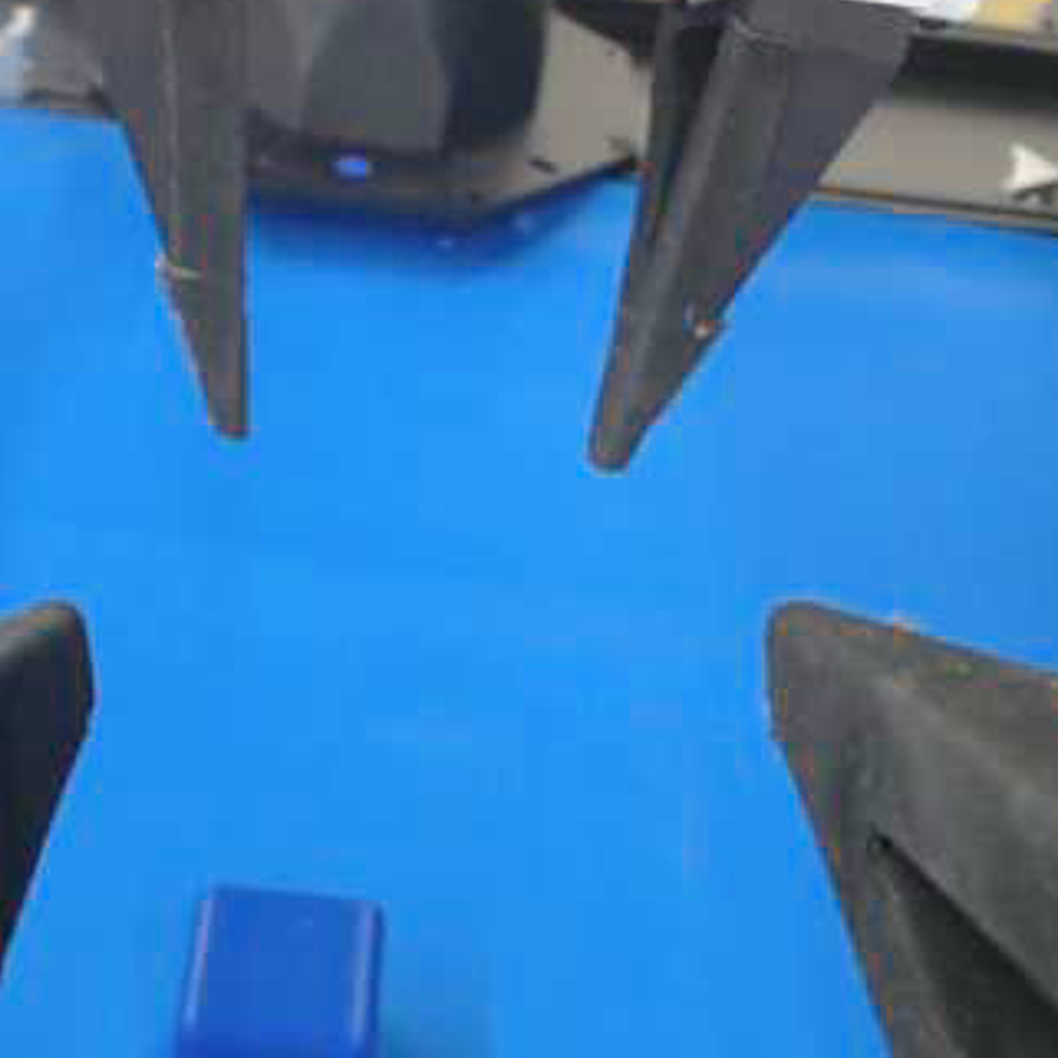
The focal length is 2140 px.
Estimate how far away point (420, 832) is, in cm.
53.0
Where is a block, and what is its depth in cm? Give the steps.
Location: (278, 1013)
Opposite edges: (183, 1012), (377, 1033)
Span in pixels = √((377 − 183)² + (1033 − 1012)²) = 195 px
Actual span ≈ 3.9 cm
Depth = focal length × actual span ÷ span in pixels = 2140 × 3.9 ÷ 195 = 42.8 cm
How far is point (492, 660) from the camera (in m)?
0.582
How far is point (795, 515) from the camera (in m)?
0.649
